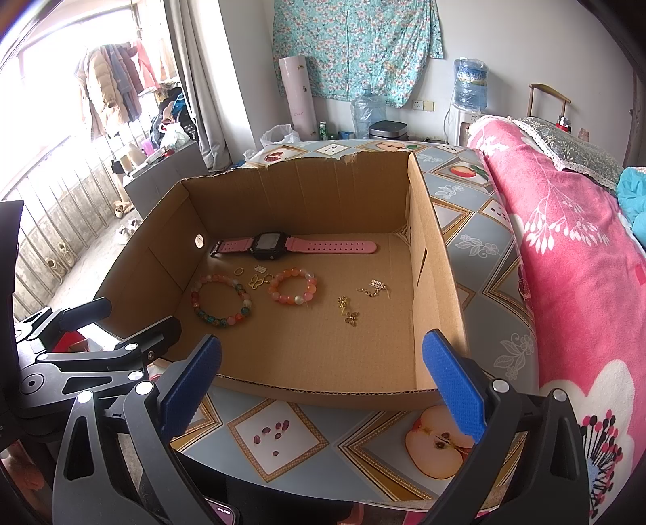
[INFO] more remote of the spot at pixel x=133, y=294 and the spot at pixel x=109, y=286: spot at pixel x=133, y=294
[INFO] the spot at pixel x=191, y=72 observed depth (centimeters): 121.6
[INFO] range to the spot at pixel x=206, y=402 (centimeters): 20.3
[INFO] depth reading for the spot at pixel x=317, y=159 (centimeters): 25.2
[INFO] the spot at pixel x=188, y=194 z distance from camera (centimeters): 30.1
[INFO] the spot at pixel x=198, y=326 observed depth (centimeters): 26.4
